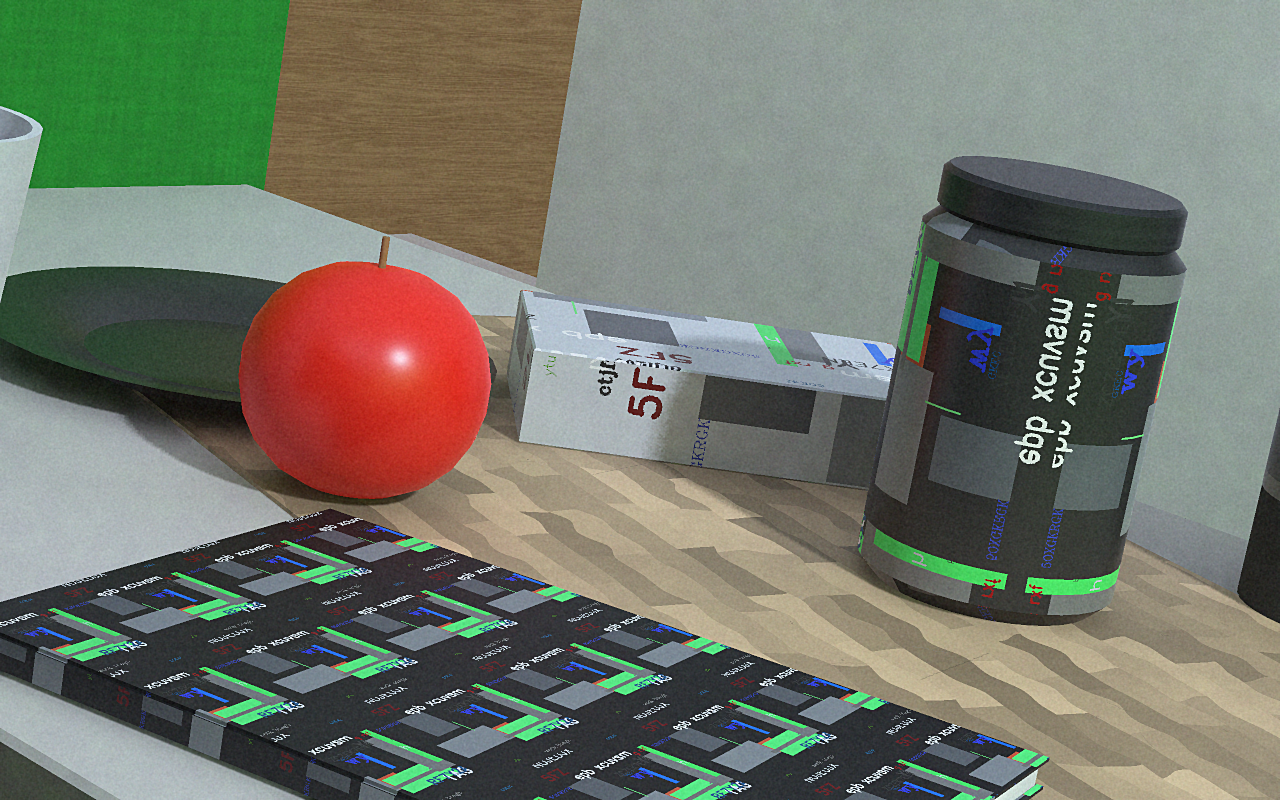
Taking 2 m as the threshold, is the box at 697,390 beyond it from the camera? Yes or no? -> No.
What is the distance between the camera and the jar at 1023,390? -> 0.827 m.
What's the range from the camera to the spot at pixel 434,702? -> 0.672 m.
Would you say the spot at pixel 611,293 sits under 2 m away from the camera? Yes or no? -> Yes.
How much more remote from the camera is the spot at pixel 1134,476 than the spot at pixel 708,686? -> 0.138 m.
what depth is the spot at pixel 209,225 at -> 1.251 m.
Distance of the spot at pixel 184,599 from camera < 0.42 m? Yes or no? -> No.
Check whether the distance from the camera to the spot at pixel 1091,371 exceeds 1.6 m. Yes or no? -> No.
